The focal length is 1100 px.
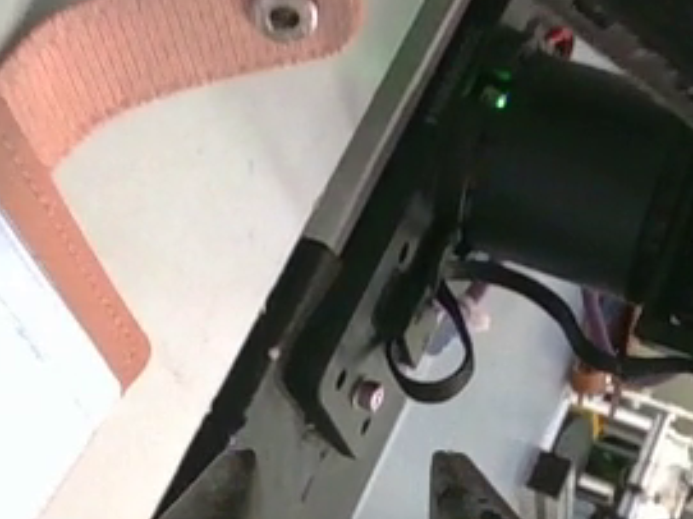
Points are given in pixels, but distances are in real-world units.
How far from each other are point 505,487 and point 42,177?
0.575 metres

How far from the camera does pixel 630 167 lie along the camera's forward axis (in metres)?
0.300

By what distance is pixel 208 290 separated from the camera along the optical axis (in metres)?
0.232

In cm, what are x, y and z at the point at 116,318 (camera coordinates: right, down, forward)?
(-3.9, 1.0, 18.7)

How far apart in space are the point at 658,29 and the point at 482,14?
0.655ft

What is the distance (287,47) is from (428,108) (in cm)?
15.0

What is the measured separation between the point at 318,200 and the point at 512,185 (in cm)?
6.4

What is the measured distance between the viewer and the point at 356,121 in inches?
10.78

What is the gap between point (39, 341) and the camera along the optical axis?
168mm

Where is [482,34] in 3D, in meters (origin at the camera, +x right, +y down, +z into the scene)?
(0.039, -0.064, 0.319)

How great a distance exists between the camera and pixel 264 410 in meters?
0.275

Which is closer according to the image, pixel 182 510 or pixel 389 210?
pixel 182 510

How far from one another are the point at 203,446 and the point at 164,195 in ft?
0.247

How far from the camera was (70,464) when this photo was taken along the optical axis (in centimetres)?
18.7

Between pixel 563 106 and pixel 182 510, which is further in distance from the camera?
pixel 563 106

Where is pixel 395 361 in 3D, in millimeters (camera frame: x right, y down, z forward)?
(15, 32, 334)

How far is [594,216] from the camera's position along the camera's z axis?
0.304 metres

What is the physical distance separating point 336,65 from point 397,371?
11.8 centimetres

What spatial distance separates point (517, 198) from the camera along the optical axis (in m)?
0.313

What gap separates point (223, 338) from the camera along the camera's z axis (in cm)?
24.5
